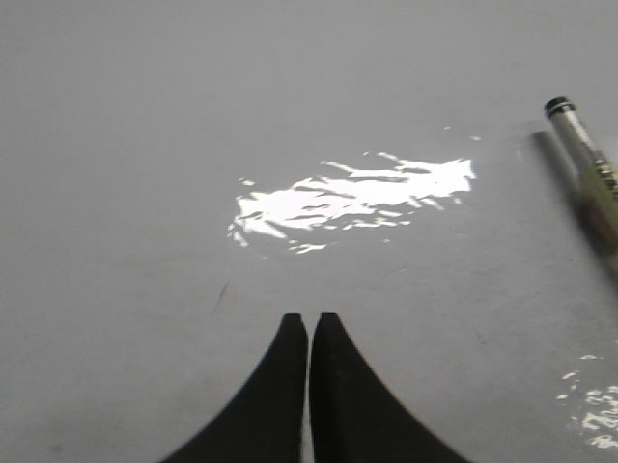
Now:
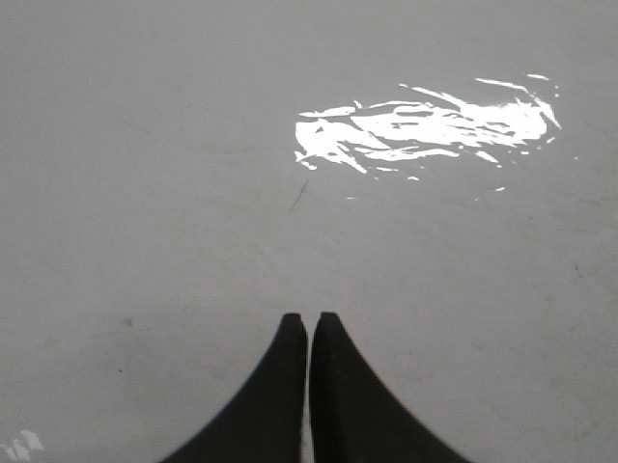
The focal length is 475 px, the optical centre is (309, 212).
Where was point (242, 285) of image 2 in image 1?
[169, 396]
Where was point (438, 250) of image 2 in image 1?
[355, 334]
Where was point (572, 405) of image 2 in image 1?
out of view
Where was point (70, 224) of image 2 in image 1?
out of view
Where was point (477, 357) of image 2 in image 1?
hidden
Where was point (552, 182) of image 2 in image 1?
[447, 259]
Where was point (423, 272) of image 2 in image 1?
hidden
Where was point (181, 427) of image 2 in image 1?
out of view
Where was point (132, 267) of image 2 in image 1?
[55, 394]
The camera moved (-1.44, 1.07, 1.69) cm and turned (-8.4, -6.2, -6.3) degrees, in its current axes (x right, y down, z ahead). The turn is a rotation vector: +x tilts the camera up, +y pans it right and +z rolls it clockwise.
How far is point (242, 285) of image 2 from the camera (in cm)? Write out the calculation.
Same point in image 1: (169, 396)
Lens distortion: small
With the camera's turn undone = (169, 396) rotated by (8.4, 6.2, 6.3) degrees = (214, 304)
Disparity in x = 214 - 242 = -28 px
Pixels from centre = 214 - 309 = -95 px
Depth = (focal length · move right - pixels from centre · move ahead) / disparity = (475 · (-1.44) - (-95) · 1.69) / (-28) = (-684 - (-160.55)) / (-28) = -523.45 / (-28) = 18.7 cm
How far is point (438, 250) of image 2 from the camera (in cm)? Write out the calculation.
Same point in image 1: (355, 334)
Lens distortion: small
With the camera's turn undone = (355, 334) rotated by (8.4, 6.2, 6.3) degrees = (396, 270)
Disparity in x = 396 - 438 = -42 px
Pixels from centre = 396 - 309 = 87 px
Depth = (focal length · move right - pixels from centre · move ahead) / disparity = (475 · (-1.44) - 87 · 1.69) / (-42) = (-684 - 147.03) / (-42) = -831.03 / (-42) = 19.8 cm
